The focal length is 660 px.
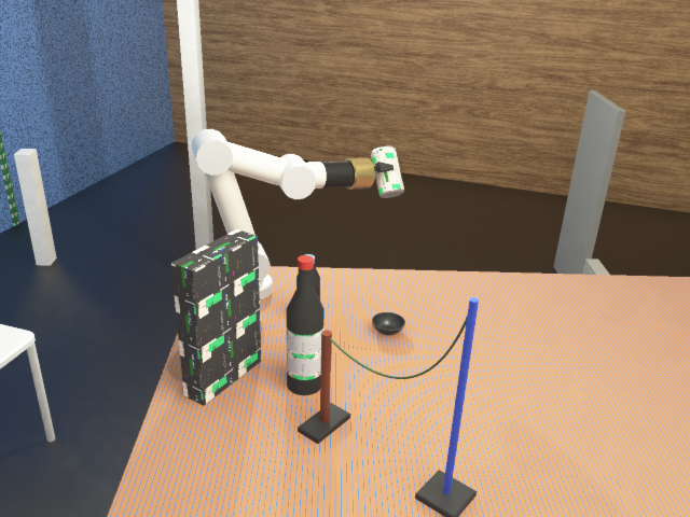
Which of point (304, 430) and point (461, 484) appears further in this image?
point (304, 430)

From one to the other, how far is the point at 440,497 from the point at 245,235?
616 millimetres

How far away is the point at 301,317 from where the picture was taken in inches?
50.73

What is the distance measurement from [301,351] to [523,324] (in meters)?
0.62

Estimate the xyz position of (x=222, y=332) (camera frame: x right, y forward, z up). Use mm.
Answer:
(-244, 1319, -147)

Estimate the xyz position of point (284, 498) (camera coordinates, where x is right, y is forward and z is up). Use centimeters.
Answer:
(-10.4, 113.0, -41.0)

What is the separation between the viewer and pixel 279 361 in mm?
1476

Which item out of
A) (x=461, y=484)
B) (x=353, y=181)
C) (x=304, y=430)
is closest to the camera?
(x=461, y=484)

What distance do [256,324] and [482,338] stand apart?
0.55m

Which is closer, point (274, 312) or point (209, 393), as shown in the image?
point (209, 393)

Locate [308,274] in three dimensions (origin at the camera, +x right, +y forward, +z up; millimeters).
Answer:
(-69, 1270, -30)

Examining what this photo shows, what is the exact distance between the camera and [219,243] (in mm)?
1292

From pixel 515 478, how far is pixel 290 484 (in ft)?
1.32

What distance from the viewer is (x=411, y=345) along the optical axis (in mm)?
1550

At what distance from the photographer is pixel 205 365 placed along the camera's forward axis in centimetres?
130.0

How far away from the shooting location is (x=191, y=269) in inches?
47.03

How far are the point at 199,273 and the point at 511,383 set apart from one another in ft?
2.33

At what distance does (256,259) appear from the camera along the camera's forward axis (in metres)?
1.35

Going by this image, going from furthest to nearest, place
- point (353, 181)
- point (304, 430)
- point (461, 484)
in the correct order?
1. point (353, 181)
2. point (304, 430)
3. point (461, 484)

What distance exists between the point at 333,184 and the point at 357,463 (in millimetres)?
693

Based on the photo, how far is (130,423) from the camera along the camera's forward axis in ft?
8.31

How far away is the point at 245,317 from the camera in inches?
54.01

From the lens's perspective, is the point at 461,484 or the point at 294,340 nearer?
the point at 461,484
